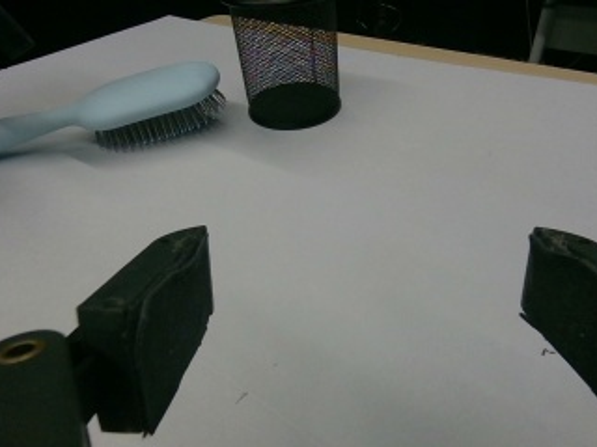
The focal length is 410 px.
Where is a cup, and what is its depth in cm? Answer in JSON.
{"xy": [284, 28], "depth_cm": 28.6}
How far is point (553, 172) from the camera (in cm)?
27.5
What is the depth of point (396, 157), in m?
0.30
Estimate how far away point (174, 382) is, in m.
0.07
